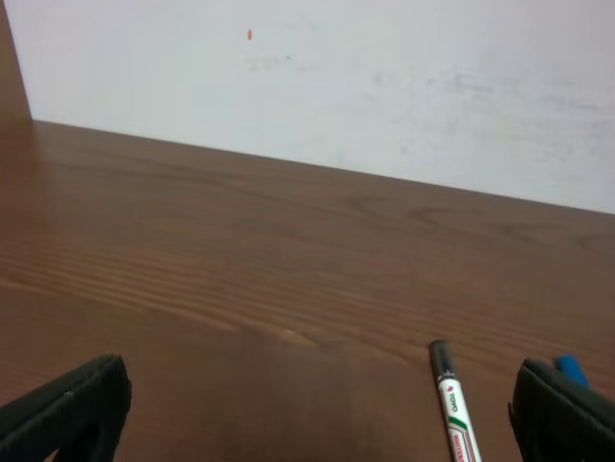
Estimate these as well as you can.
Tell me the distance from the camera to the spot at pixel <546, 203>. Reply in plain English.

Looking through the camera, the spot at pixel <546, 203> is about 23.4 inches away.

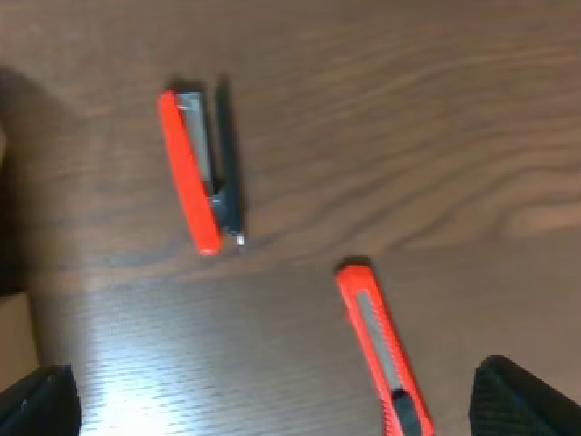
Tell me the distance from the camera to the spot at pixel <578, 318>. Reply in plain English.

Looking through the camera, the spot at pixel <578, 318> is about 14.9 inches away.

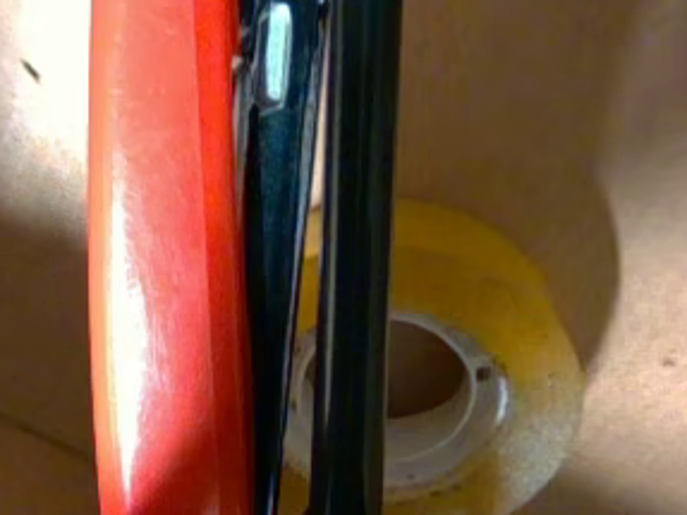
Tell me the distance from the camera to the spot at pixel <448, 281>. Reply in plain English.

Looking through the camera, the spot at pixel <448, 281> is about 4.4 inches away.

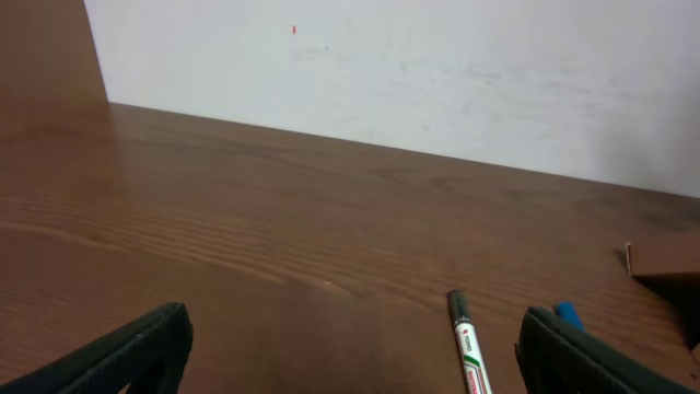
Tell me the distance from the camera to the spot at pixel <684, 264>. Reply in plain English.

Looking through the camera, the spot at pixel <684, 264> is about 13.3 inches away.

